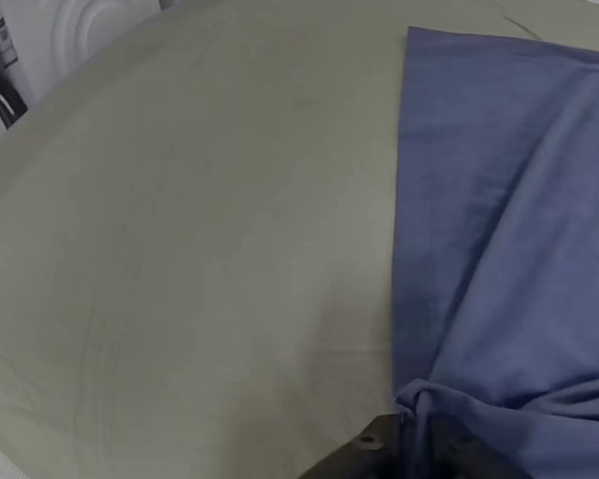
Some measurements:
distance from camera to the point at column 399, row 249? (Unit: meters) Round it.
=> The camera is 0.18 m from the point at column 399, row 249.
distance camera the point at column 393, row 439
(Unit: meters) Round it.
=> Its depth is about 0.09 m.
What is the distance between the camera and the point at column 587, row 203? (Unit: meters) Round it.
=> Depth: 0.16 m.
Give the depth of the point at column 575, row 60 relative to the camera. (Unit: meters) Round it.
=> About 0.29 m from the camera.
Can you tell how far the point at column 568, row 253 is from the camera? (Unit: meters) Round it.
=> Approximately 0.14 m.
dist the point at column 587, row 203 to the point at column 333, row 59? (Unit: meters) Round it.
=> Close to 0.29 m.
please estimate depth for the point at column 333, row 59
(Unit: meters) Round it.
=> It's roughly 0.35 m from the lens.
